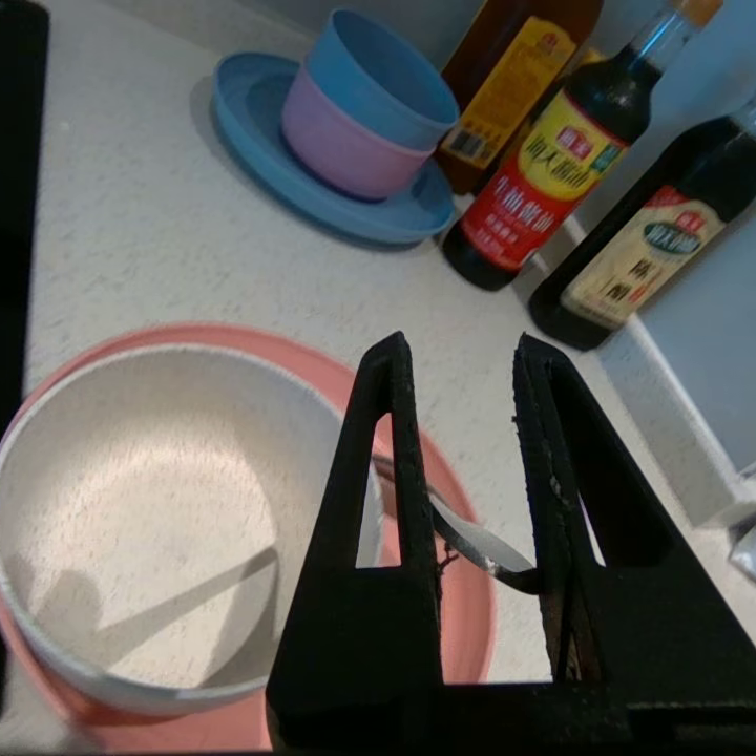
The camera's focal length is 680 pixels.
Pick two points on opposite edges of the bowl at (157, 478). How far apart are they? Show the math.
Physical span ≈ 12.7 cm
Edges: (92, 698), (197, 344)
Apparent span = √((197 - 92)² + (698 - 344)²) = 369 px
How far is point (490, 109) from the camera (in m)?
0.546
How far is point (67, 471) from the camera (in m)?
0.244
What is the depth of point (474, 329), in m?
0.486
